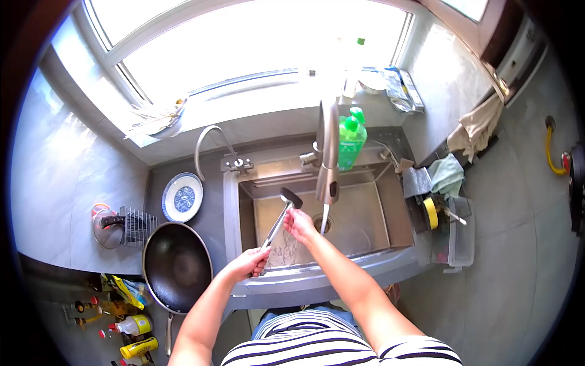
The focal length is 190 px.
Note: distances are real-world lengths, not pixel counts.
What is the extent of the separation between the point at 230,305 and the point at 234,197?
1.295 ft

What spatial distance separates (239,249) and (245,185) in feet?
1.095

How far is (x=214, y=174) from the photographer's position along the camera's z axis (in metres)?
0.701

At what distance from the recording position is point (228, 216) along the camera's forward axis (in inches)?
25.27

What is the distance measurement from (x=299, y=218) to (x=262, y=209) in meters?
0.600

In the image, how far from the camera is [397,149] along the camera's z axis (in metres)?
0.734

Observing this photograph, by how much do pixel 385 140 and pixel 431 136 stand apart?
23.0 cm

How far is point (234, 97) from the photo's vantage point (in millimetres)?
620

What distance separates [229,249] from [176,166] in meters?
0.643

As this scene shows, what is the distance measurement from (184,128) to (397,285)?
56.38 inches

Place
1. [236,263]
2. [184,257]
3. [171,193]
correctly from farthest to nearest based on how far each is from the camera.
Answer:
[171,193]
[184,257]
[236,263]

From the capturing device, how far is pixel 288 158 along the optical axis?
0.687 m

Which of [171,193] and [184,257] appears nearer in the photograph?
[184,257]

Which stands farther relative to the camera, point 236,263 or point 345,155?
point 345,155

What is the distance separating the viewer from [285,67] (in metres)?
0.589

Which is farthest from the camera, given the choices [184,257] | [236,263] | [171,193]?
[171,193]

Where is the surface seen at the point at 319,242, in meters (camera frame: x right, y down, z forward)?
(0.051, 0.129, 0.449)

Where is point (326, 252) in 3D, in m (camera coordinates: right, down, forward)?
(0.065, 0.149, 0.428)

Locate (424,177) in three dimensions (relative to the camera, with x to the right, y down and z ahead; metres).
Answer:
(0.449, -0.044, 0.563)

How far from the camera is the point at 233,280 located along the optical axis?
1.288 ft

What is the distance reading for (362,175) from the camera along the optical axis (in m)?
0.841

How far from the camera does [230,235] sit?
62.2cm
